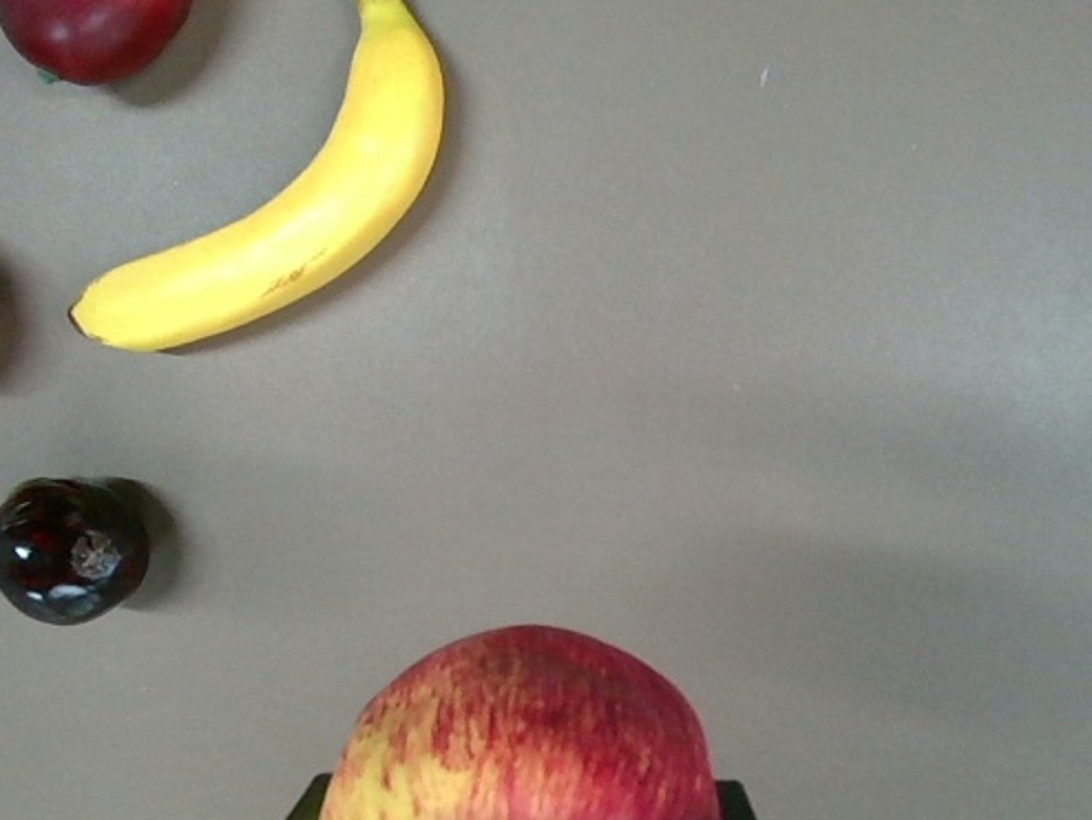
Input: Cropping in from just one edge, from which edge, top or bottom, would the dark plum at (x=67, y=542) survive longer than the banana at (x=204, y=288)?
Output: top
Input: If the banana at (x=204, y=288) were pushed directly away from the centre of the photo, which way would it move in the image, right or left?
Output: left
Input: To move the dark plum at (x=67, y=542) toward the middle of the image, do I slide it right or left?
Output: right
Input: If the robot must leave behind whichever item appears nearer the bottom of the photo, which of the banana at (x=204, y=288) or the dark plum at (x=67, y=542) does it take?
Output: the banana
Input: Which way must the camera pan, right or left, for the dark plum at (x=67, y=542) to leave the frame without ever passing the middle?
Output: right
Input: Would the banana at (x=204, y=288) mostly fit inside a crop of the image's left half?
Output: yes
